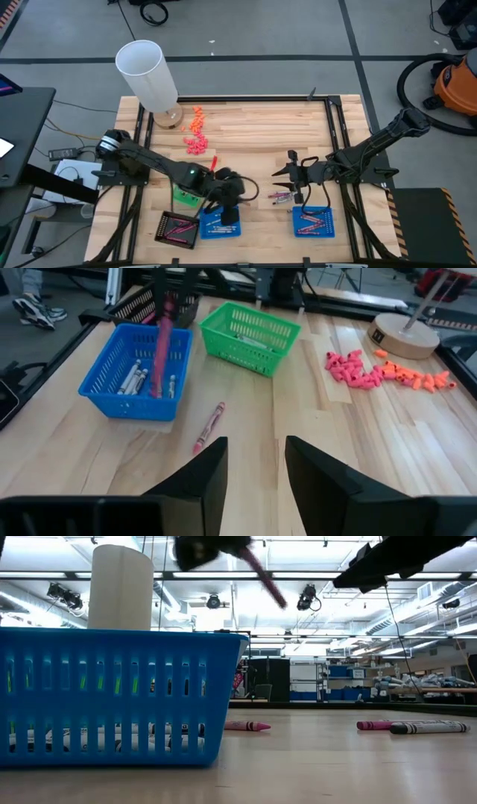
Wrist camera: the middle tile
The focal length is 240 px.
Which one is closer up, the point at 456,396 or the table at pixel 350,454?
The table at pixel 350,454.
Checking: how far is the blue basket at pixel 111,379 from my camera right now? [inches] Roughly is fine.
About 13 in.
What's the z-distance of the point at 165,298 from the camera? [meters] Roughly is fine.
About 0.18 m.
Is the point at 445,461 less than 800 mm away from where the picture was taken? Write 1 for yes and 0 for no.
1
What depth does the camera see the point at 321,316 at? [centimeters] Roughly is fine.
About 60 cm.
